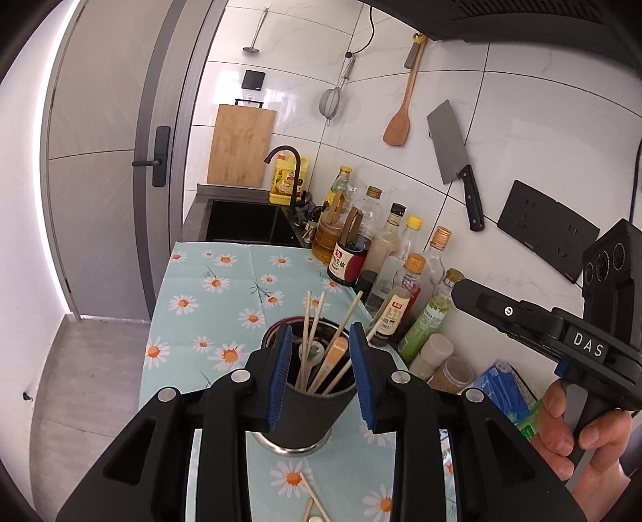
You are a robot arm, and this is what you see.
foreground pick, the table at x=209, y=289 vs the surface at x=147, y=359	surface at x=147, y=359
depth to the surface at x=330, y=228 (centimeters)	69.3
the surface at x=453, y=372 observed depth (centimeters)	34.9
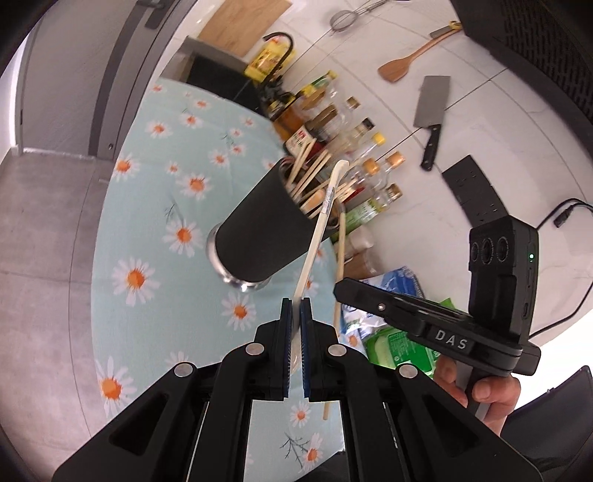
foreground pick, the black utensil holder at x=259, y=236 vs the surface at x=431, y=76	black utensil holder at x=259, y=236
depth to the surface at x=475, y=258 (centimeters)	16.0
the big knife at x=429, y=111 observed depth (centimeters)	42.4
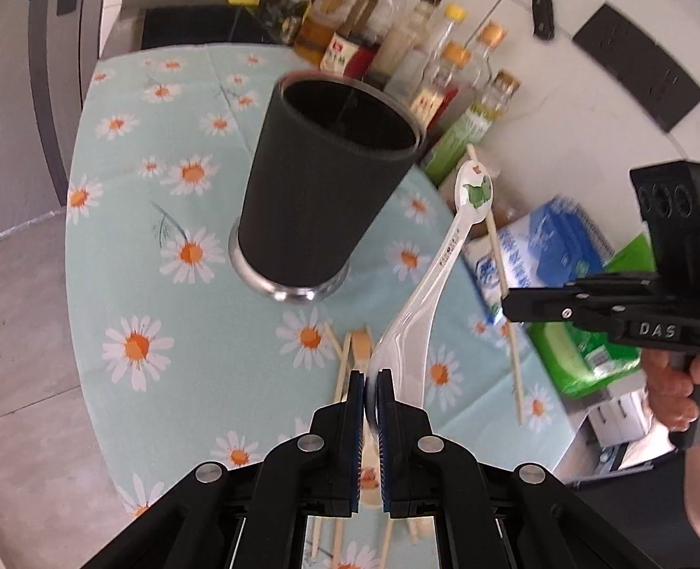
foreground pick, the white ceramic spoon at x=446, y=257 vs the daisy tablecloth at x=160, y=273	white ceramic spoon
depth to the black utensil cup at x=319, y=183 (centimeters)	18.6
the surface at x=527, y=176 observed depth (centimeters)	39.8
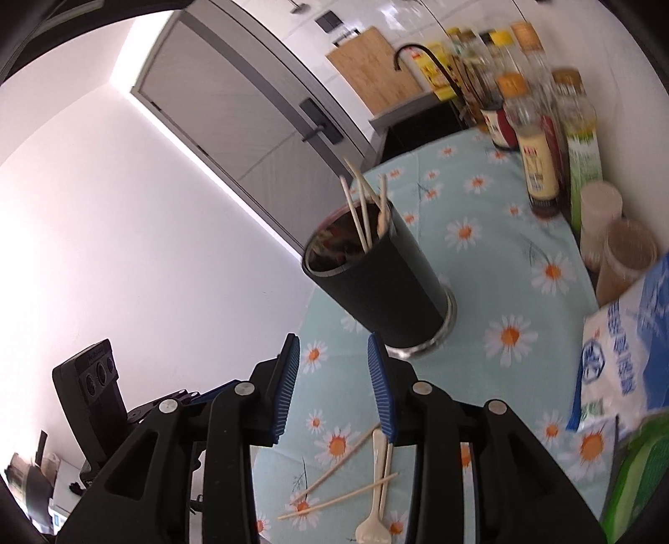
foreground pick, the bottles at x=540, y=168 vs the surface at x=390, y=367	surface at x=390, y=367
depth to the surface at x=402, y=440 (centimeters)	6.5
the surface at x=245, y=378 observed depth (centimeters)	147.8
